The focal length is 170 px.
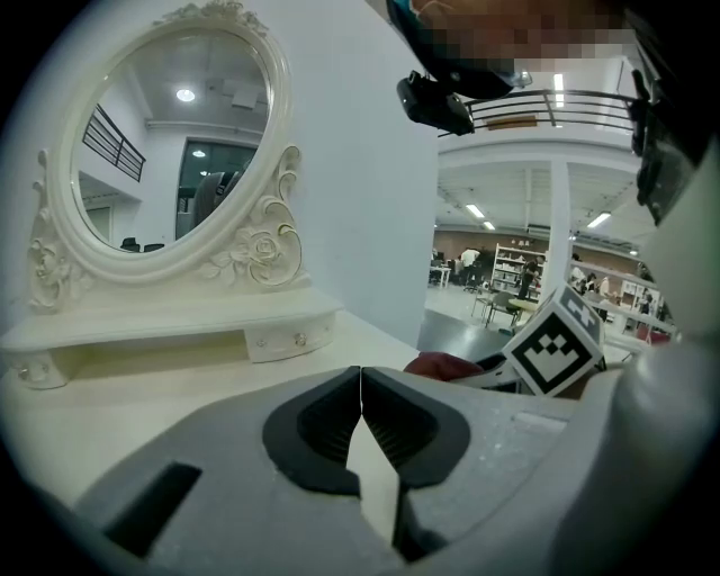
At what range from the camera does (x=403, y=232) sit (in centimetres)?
65.2

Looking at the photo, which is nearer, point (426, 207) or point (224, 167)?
point (224, 167)

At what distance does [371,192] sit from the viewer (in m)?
0.506

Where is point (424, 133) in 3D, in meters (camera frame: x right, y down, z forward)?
(0.304, -0.736, 0.631)

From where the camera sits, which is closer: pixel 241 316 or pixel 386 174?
pixel 241 316

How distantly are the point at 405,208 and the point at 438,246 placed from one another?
4001mm

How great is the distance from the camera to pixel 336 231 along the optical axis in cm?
45.8

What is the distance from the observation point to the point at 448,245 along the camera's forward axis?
13.352 feet

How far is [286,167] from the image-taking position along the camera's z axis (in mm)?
299

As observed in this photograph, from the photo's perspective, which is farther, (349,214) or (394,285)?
(394,285)

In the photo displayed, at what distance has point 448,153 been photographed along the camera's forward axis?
7.193 ft

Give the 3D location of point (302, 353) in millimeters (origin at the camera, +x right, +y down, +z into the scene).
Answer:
(-111, 128, 294)

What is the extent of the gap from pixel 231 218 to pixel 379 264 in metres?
0.461

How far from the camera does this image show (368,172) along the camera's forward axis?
477 mm

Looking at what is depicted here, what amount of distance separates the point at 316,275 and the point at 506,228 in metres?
5.309

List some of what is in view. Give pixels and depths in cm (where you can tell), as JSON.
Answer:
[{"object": "small drawer", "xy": [281, 335], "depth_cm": 26.1}, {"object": "oval mirror", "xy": [169, 146]}]

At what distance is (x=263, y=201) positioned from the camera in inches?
11.31

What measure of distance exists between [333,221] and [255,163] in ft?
0.773
